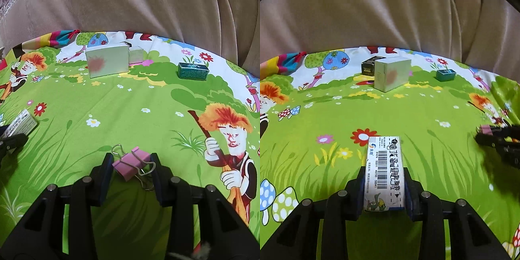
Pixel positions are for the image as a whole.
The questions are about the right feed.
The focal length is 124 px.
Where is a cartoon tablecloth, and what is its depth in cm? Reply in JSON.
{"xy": [305, 152], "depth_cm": 14.1}
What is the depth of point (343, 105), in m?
0.211
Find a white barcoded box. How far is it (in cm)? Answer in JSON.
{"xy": [383, 172], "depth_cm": 10.4}
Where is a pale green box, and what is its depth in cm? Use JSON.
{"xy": [392, 73], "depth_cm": 21.8}
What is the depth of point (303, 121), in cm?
18.2
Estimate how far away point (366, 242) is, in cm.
8.1
